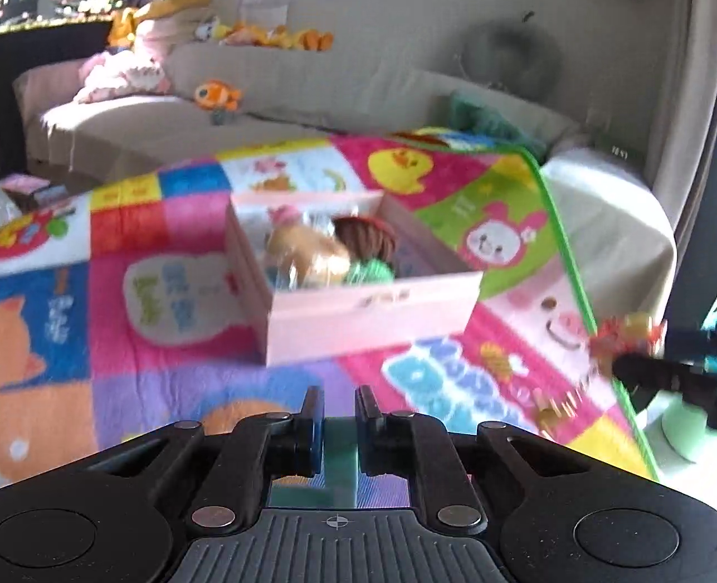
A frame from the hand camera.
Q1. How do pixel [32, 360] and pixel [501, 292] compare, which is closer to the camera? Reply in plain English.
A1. pixel [32, 360]

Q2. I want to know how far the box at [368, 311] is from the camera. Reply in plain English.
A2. 32.8 cm from the camera.

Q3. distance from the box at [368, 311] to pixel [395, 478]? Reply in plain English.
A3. Somewhere around 13.1 cm.

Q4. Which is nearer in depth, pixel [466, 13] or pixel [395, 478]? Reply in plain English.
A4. Pixel [395, 478] is the nearer one.

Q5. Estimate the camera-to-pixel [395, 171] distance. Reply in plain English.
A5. I'd estimate 66.1 cm.

